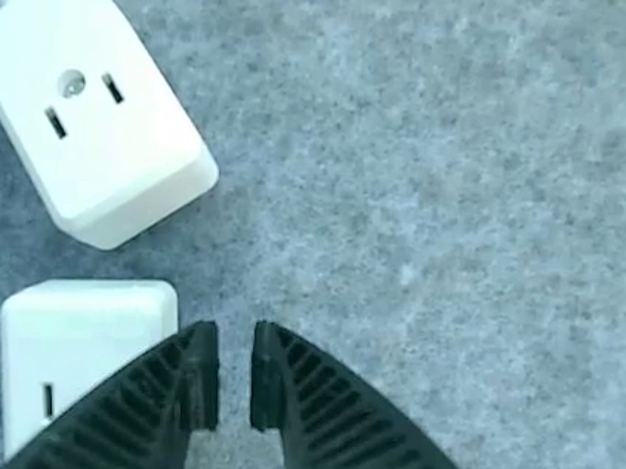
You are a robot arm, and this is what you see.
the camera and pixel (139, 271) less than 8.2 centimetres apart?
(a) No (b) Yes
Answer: (a)
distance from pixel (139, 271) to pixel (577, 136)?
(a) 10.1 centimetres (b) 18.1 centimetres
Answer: (a)
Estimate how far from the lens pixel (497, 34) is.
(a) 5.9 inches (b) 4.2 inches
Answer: (a)
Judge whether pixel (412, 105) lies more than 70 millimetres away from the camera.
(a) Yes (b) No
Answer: (a)
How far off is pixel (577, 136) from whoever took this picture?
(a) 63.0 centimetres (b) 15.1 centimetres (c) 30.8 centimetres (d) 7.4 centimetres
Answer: (b)
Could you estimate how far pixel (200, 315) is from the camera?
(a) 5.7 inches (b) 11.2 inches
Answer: (a)
